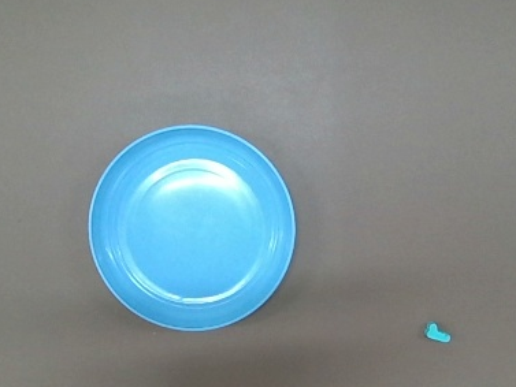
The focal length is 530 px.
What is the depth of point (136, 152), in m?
0.50
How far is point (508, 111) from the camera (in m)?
0.52
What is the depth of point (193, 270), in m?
0.53
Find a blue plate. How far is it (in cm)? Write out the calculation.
Location: (193, 215)
Edges: (89, 228), (294, 228)
Size in pixels = 294 − 89 = 205 px
Physical size ≈ 19.7 cm
Depth = focal length × physical size / size in pixels = 530 × 19.7 / 205 = 50.9 cm
